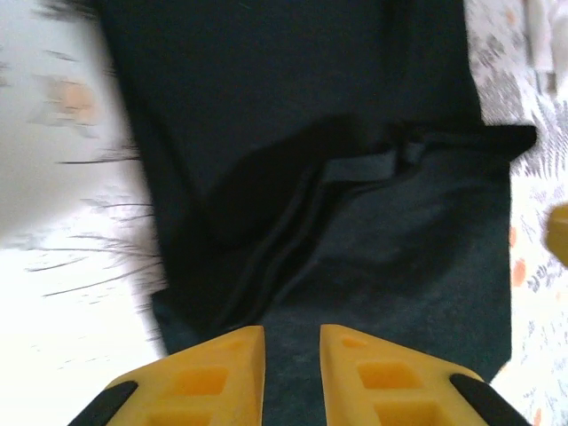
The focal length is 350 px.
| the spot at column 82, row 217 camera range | 129 mm |
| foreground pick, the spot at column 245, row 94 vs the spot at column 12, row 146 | the spot at column 12, row 146 |
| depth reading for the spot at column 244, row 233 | 159 mm |
